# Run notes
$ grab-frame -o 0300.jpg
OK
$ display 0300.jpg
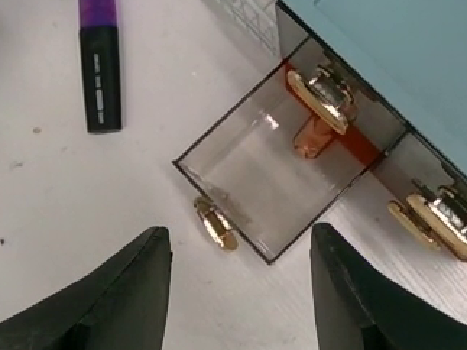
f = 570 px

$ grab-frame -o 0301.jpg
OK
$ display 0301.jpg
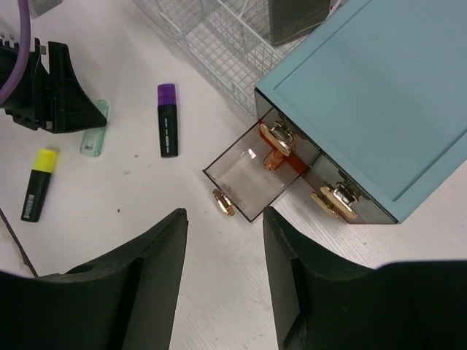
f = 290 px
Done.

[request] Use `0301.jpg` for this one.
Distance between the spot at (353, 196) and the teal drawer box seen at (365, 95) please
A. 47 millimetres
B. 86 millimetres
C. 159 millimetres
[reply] B
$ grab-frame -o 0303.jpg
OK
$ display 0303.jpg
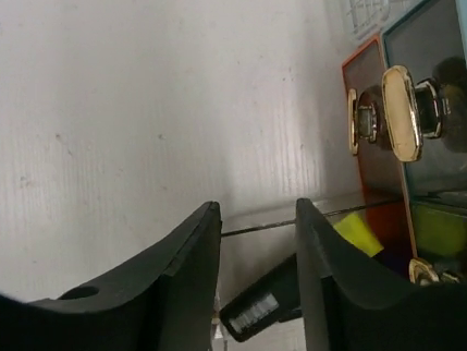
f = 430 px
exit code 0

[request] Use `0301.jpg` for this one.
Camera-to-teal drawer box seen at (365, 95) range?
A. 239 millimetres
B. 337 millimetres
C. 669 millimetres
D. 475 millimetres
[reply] A
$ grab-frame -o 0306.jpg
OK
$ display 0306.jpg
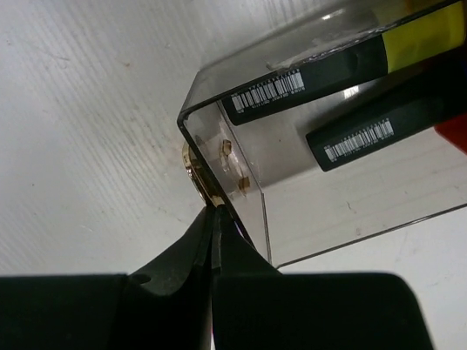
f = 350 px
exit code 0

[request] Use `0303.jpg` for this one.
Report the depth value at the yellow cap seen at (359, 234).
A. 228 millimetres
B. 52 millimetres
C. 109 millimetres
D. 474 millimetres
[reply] A
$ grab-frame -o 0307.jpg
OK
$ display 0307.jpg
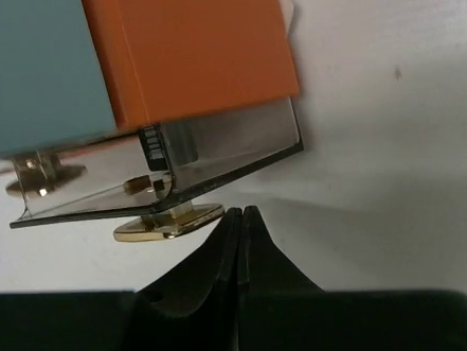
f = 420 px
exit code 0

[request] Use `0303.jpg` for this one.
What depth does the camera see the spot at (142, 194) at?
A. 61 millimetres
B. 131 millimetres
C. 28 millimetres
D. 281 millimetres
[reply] D
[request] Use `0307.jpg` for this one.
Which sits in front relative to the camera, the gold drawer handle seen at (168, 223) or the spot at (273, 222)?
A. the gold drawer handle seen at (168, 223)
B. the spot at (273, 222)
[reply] A
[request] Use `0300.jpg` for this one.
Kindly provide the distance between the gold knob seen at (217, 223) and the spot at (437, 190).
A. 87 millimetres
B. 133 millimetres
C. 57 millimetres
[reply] B
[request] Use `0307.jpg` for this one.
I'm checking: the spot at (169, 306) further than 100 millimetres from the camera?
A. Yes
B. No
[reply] B
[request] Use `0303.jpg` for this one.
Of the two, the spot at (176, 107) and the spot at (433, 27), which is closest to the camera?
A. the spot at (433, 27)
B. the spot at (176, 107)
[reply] A
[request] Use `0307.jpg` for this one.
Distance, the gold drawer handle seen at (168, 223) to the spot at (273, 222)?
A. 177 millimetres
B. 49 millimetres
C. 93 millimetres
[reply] B
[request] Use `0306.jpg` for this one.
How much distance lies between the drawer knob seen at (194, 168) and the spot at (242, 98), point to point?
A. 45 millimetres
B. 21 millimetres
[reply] A
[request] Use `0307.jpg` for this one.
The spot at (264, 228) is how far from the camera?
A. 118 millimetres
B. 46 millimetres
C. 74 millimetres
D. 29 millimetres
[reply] A
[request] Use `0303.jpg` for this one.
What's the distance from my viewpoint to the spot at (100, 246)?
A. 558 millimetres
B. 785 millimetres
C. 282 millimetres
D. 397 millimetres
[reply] C
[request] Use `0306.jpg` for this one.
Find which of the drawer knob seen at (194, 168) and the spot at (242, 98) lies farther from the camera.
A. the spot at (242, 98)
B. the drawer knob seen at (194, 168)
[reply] A
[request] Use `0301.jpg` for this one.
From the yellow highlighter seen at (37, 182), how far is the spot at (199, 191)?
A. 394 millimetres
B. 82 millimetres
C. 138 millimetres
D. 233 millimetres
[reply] D
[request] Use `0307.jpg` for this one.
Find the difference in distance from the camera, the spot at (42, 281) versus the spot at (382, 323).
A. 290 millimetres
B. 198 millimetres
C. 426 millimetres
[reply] A
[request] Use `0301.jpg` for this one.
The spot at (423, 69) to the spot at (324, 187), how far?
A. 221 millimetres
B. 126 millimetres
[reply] B
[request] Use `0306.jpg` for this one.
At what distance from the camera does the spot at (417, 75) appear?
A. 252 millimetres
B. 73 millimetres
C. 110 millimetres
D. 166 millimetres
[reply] D
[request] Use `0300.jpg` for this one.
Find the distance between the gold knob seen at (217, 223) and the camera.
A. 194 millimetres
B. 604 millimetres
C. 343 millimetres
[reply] C
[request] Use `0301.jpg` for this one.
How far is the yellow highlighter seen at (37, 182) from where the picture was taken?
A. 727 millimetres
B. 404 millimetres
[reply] B
